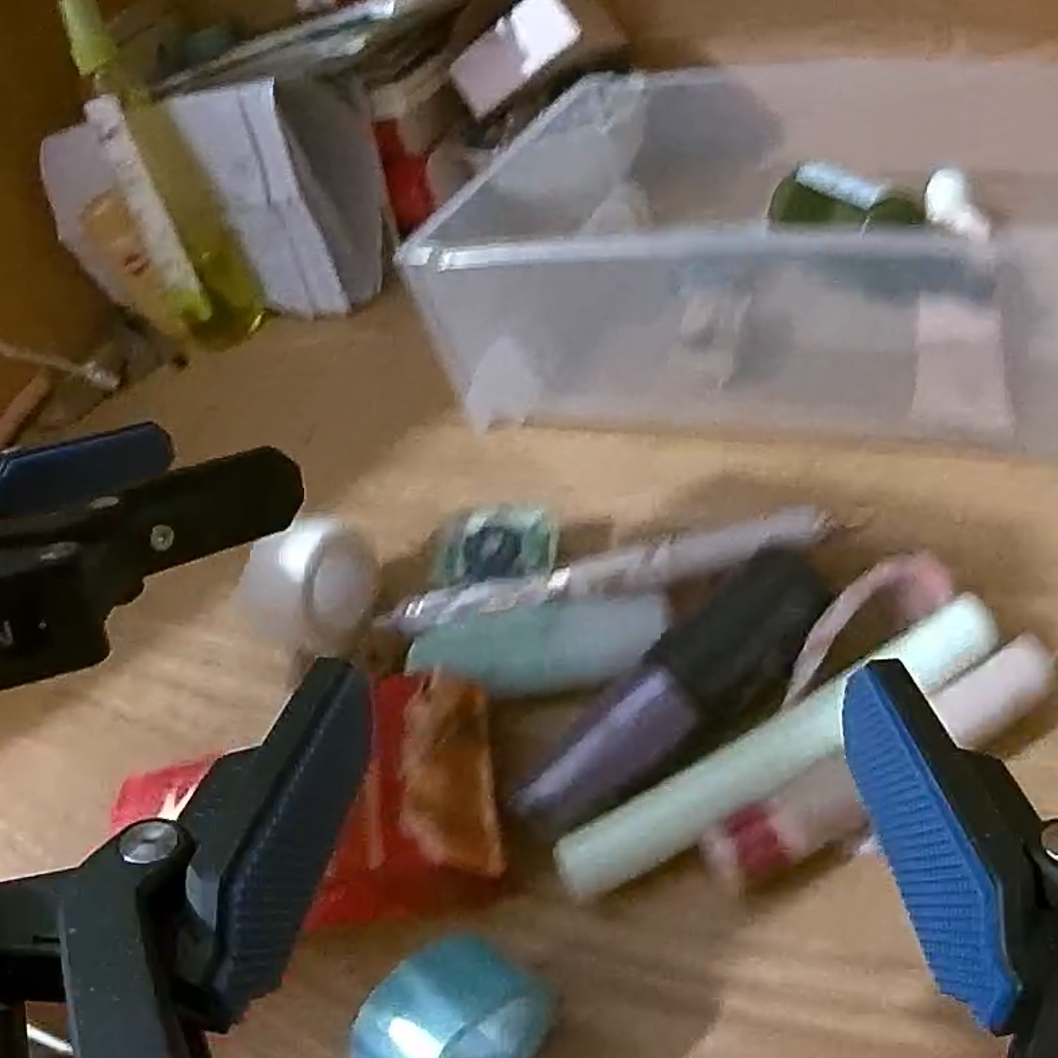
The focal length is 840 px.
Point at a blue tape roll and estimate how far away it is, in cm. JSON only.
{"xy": [456, 1023], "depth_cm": 12.3}
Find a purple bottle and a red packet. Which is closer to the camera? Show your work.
Purple bottle: pixel (741, 639), depth: about 18.6 cm
Red packet: pixel (418, 841), depth: about 16.2 cm
Compare the depths: 16.2 < 18.6
Answer: red packet
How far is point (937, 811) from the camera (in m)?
0.081
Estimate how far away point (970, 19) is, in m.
0.358
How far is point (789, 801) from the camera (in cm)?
15.7
